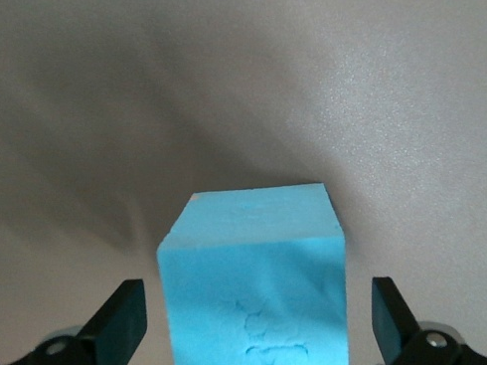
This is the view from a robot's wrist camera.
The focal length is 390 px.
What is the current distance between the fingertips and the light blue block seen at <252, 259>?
About 4.7 cm straight-line.
